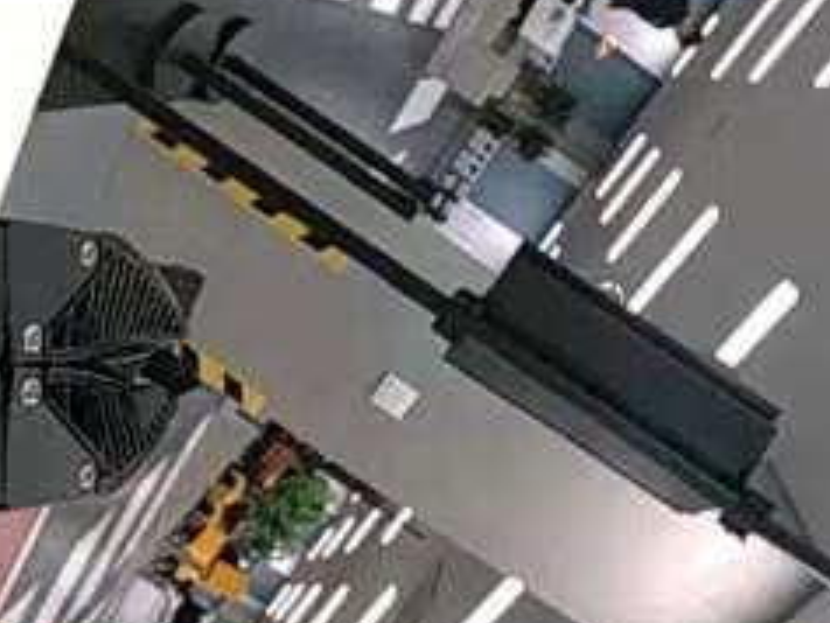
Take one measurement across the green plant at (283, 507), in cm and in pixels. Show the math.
Real size ≈ 99.2 cm
Edge pixels: (253, 534), (318, 476)
Size in the image = sqrt((318 - 253)^2 + (534 - 476)^2) = 87 px
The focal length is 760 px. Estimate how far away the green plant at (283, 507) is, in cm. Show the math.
Distance = focal length * real size / size in the image = 760 * 99.2 / 87 = 866.6 cm
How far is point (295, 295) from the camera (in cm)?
246.5
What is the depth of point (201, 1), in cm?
226.8
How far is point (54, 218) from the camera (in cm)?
225.6
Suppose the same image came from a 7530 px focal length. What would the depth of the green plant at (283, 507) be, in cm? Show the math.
Distance = focal length * real size / size in the image = 7530 * 99.2 / 87 = 8585.9 cm
